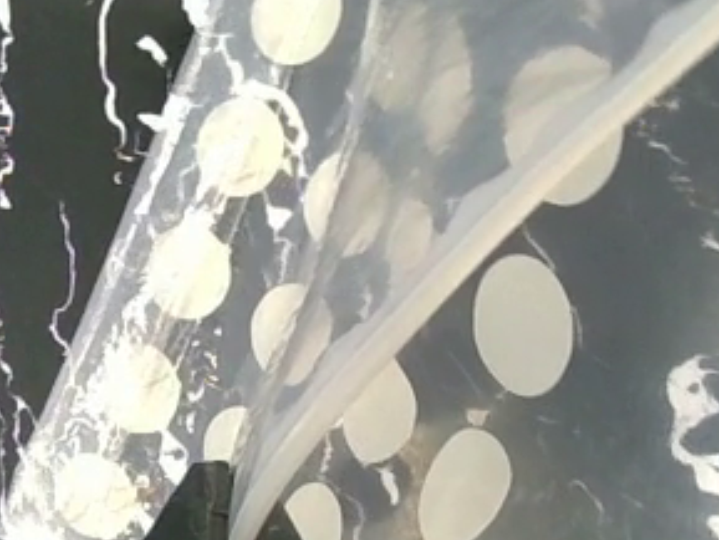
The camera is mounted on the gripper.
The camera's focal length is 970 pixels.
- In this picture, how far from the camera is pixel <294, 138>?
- 29.0 cm
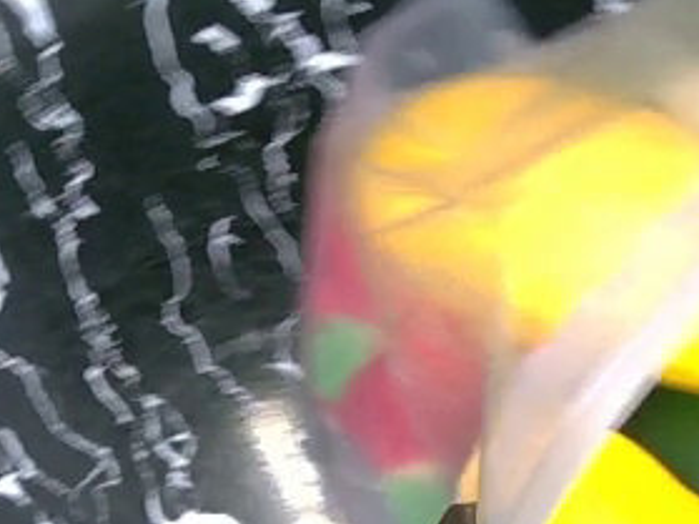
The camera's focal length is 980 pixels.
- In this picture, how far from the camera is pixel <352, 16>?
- 34.8 cm
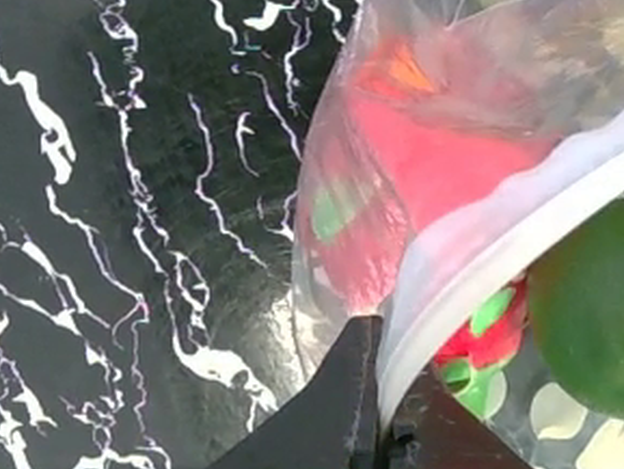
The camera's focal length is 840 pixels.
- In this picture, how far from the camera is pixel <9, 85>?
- 38.6 cm
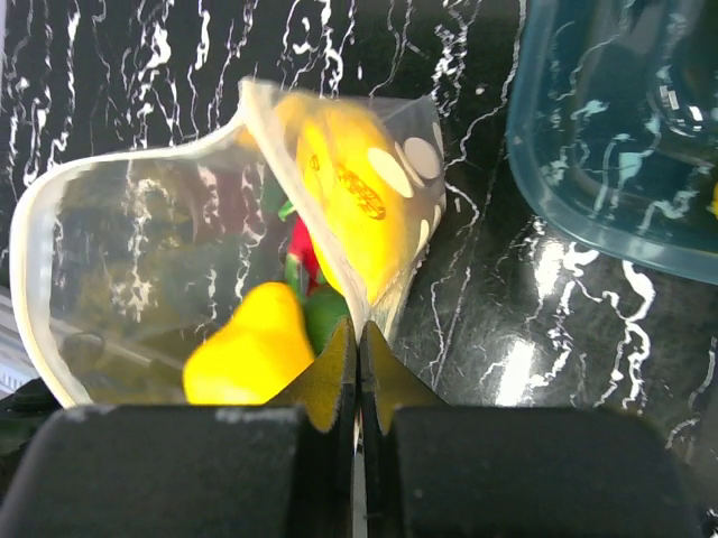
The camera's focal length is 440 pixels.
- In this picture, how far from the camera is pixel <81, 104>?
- 48.4 cm
